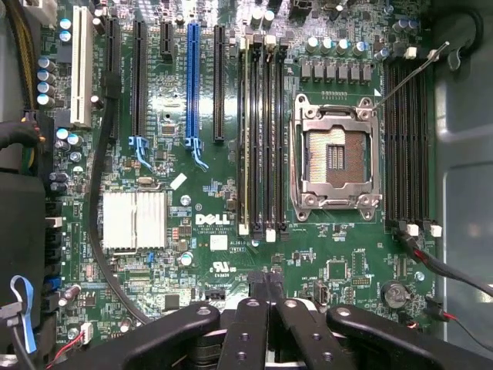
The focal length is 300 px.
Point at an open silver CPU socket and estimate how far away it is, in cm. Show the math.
Location: (334, 159)
Opposite edges: (334, 105), (336, 209)
Apparent span = sqrt((336 - 334)**2 + (209 - 105)**2) = 104 px
True span ~ 8.5 cm
Depth = focal length * true span / apparent span = 300 * 8.5 / 104 = 24.5 cm
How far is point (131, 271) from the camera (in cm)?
22.9
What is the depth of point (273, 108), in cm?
24.4
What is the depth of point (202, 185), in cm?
23.8
